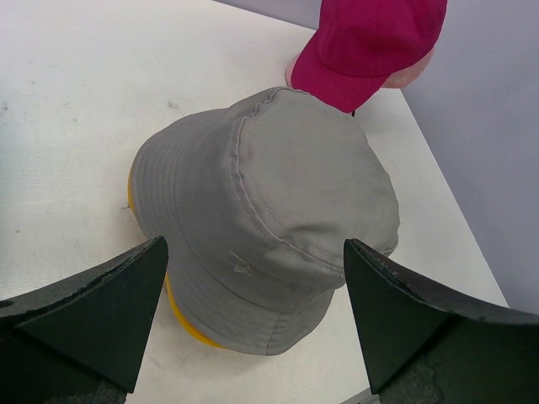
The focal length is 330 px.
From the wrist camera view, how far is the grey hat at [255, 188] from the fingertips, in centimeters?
5.7cm.

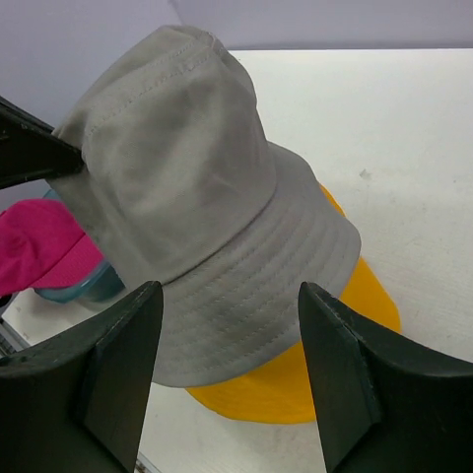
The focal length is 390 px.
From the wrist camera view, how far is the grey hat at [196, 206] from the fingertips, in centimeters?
4.1cm.

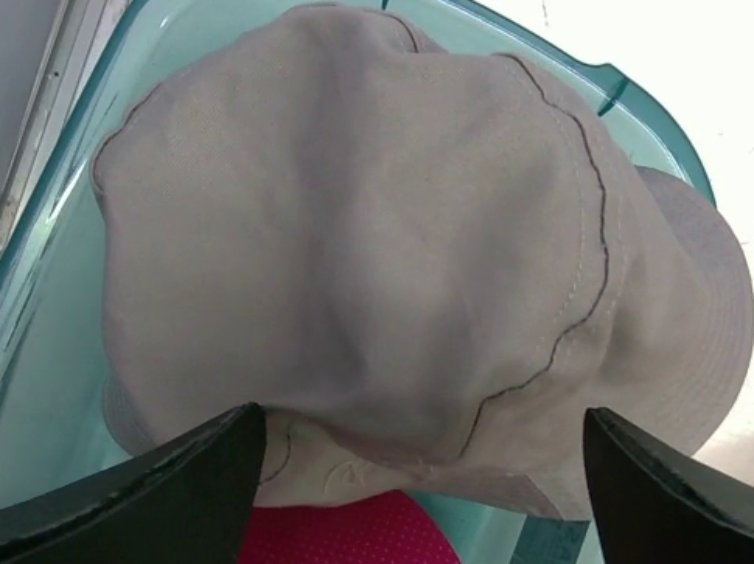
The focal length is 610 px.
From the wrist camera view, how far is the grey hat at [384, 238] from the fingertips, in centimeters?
4.4cm.

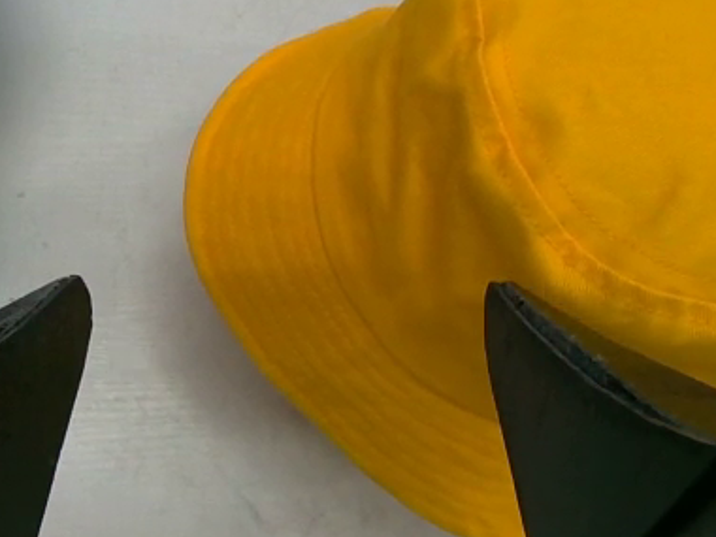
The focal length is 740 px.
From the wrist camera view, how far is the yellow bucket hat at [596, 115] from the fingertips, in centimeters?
8.6cm.

